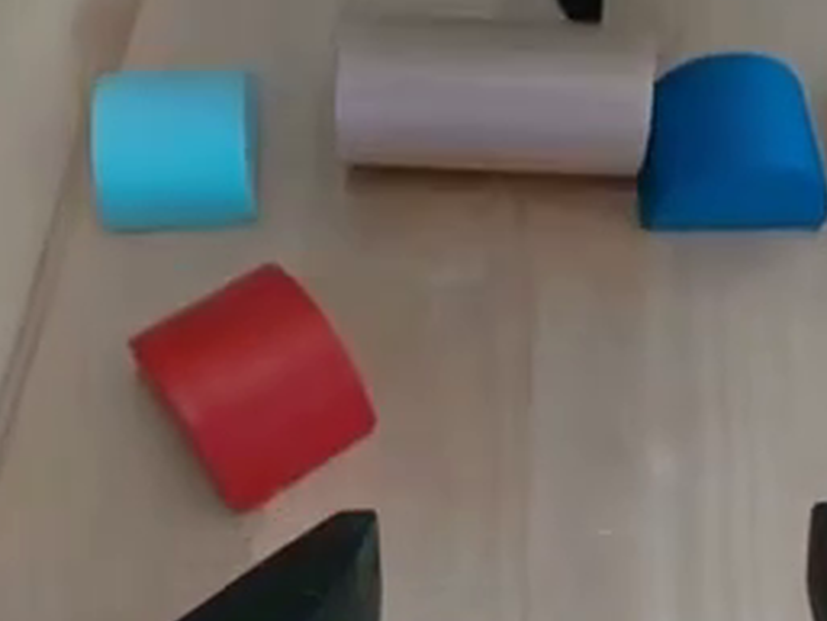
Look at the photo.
Question: To put a marker next to the plain wood cylinder at (464,94) on the side nearest the red block at (242,361), should it go on the left or right of the plain wood cylinder at (464,94) in the photo?
Answer: left

Question: Which side of centre, right or left, is the only one the red block at (242,361) is absent from?
Answer: right

Question: Which direction, left or right, would you tug the blue block at (735,162) to get it nearer the middle of the image?
Answer: left

Question: To slide the plain wood cylinder at (464,94) away from the blue block at (735,162), which way should I push it, right or left, from the camera's view?
Answer: left

